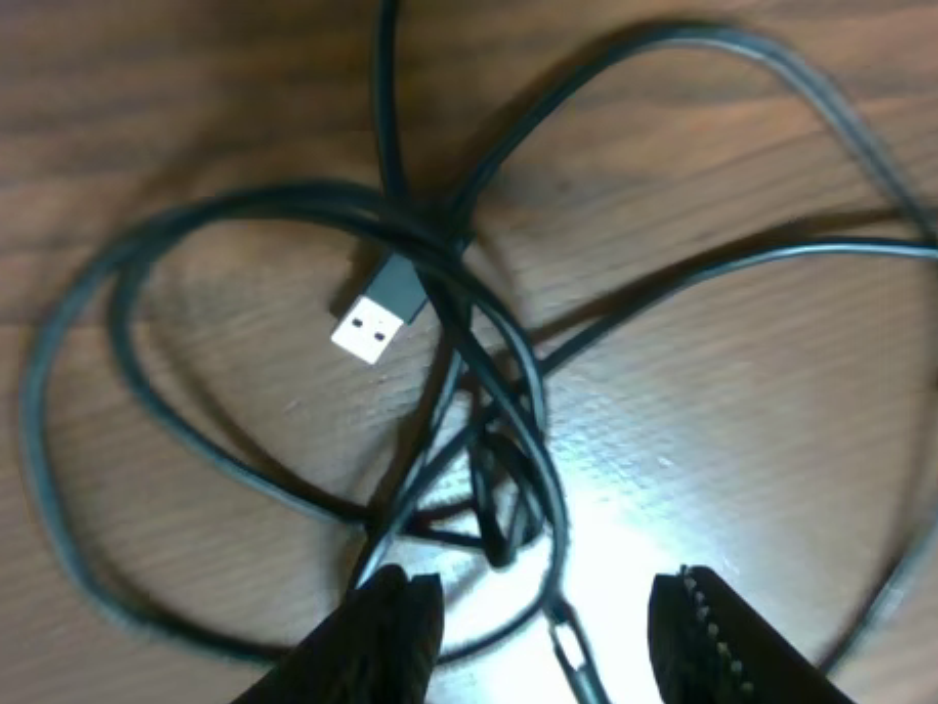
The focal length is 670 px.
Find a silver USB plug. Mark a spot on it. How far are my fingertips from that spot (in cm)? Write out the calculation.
Where the fingertips would meet: at (541, 604), depth: about 9.5 cm
Silver USB plug: at (375, 328), depth: about 15.8 cm
Ahead = object depth - fingertip depth = 15.8 - 9.5 = 6.3 cm
Right of the fingertips: about -4.0 cm
Down from the fingertips: about -4.3 cm
Distance = sqrt(ahead^2 + right^2 + down^2) = sqrt(6.3^2 + (-4.0)^2 + (-4.3)^2) = 8.6 cm
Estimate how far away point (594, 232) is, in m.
0.164
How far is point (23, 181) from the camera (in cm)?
14.1
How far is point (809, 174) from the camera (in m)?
0.169
